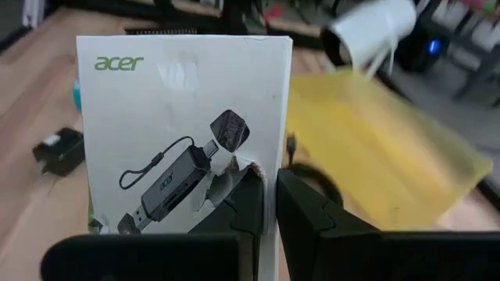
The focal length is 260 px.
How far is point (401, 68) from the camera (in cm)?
309.9
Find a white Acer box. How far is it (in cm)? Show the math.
Location: (184, 93)
Edges: (86, 156), (281, 158)
Apparent size = √((281 − 86)² + (158 − 156)²) = 195 px
Real size ≈ 7.8 cm
Distance from the camera = focal length × real size ÷ apparent size = 260 × 7.8 ÷ 195 = 10.4 cm
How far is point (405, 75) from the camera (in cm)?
293.4
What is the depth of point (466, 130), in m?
2.278
